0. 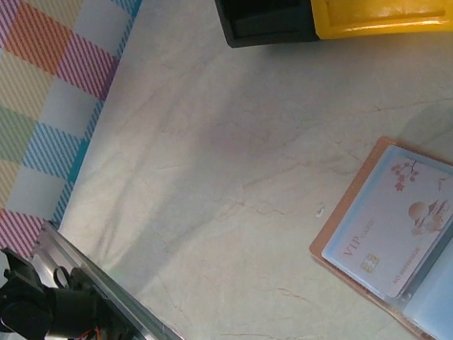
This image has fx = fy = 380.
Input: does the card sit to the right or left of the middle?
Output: right
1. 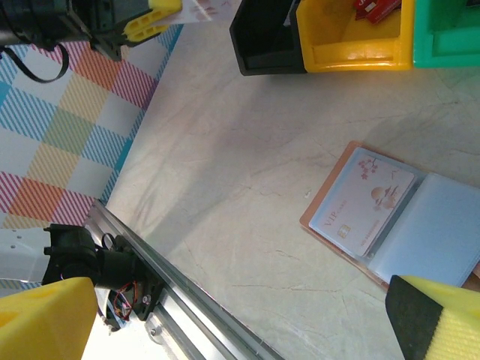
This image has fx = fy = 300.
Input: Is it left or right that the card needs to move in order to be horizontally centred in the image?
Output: left
